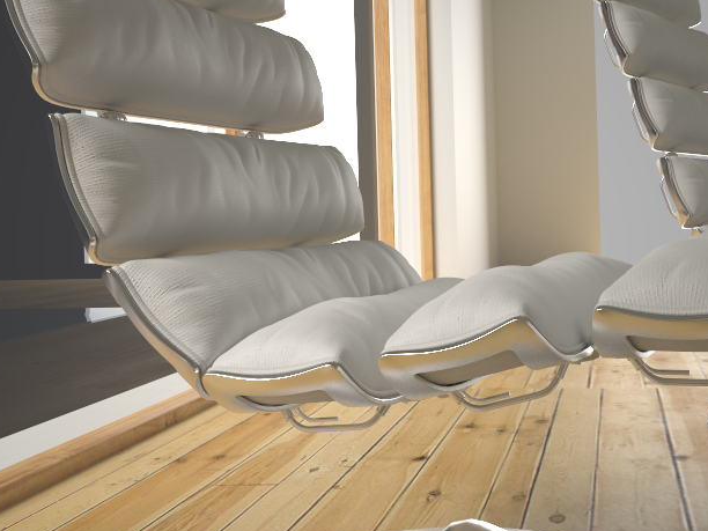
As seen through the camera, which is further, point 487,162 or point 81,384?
point 487,162

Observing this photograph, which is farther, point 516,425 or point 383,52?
point 383,52

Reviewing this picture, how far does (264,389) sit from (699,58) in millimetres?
1582

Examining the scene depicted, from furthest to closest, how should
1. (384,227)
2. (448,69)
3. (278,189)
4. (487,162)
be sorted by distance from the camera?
(487,162) → (448,69) → (384,227) → (278,189)

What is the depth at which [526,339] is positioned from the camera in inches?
29.1

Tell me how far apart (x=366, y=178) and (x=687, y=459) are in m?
2.49

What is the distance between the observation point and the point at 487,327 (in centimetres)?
75

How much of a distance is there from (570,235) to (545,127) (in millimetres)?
804

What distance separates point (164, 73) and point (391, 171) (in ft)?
11.3

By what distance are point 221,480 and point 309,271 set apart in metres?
0.77

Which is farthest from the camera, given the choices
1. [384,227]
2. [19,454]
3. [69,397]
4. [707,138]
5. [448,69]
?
[448,69]

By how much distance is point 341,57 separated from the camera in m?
3.70

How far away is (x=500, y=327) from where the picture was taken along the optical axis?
74 centimetres

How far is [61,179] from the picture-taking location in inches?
35.0

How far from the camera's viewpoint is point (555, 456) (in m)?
1.77

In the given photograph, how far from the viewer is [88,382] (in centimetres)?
191

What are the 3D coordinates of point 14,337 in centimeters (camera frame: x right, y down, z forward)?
(-53, 11, 169)

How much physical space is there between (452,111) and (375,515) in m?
4.10

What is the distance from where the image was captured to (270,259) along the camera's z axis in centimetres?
100

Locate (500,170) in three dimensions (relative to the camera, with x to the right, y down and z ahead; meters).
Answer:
(1.07, -0.69, 7.42)

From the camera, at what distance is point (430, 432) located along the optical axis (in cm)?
202

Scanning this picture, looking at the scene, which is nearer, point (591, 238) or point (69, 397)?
point (69, 397)

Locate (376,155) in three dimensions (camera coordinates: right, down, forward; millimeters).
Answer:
(94, -455, 4233)
